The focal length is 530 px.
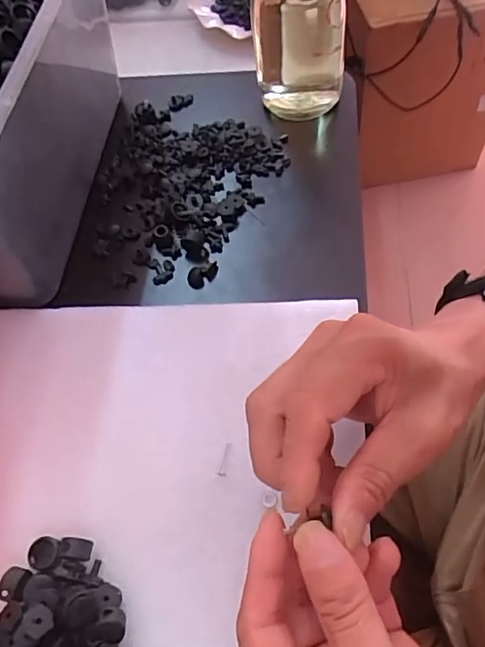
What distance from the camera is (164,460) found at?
31.5cm

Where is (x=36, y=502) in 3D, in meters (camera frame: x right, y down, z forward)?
(-0.119, 0.104, 0.312)

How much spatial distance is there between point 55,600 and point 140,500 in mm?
64

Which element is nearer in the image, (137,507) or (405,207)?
(137,507)

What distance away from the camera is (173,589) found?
0.924ft

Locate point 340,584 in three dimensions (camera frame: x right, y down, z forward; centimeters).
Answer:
(3.7, 9.7, 19.6)

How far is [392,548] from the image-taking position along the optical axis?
227mm

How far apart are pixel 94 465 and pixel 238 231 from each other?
198 millimetres

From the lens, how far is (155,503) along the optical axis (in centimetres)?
30.5

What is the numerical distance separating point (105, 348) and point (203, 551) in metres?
0.14

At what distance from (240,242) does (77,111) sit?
0.545ft

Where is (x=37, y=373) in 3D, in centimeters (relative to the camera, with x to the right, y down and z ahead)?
(-13.7, 3.3, 36.0)

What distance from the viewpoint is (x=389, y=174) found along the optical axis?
53.33 inches

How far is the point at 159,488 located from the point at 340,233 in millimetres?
224

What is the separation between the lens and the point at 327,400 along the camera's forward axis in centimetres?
21.3

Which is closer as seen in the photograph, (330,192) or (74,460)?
(74,460)

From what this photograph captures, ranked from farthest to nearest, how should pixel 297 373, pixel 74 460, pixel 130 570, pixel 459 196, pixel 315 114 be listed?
pixel 459 196 → pixel 315 114 → pixel 74 460 → pixel 130 570 → pixel 297 373

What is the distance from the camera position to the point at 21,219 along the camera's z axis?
13.40 inches

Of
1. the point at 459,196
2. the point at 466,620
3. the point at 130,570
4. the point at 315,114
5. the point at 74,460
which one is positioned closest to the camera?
the point at 130,570

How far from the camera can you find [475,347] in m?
0.27

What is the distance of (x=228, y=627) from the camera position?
27.0 cm

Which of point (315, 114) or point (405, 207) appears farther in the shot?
point (405, 207)

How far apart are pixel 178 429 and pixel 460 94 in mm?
1167
